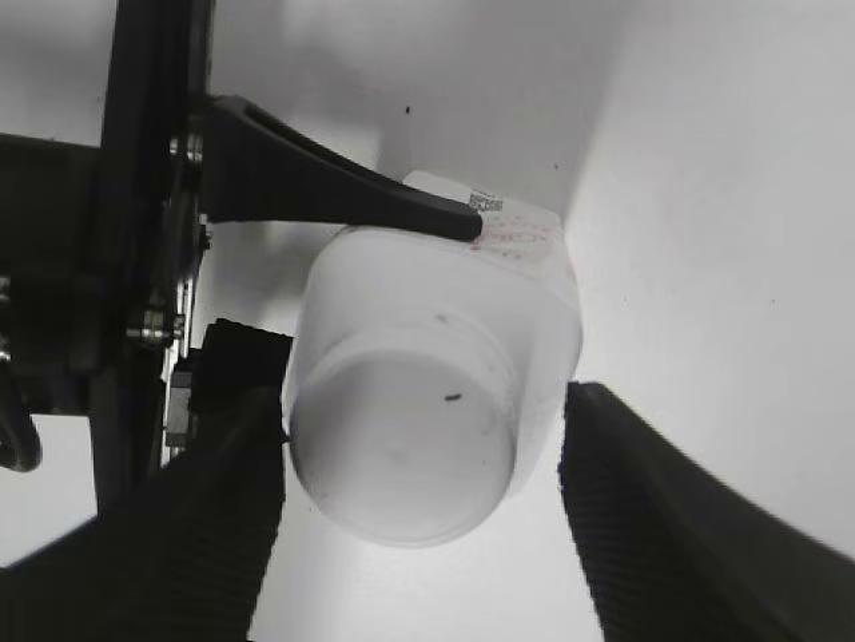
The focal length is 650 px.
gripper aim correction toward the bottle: 0.2cm right, 2.0cm up.
